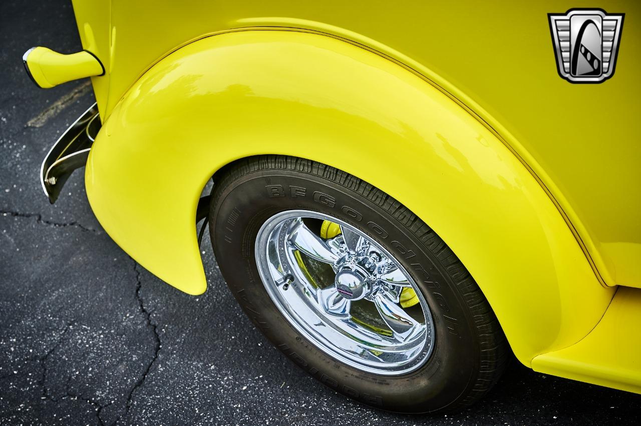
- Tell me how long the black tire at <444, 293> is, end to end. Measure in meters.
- 0.59 meters.
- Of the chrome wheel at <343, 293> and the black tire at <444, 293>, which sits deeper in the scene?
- The chrome wheel.
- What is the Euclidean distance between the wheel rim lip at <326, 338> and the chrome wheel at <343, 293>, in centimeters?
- 11 centimeters.
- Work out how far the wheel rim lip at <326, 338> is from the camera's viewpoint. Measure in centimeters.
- 157 centimeters.
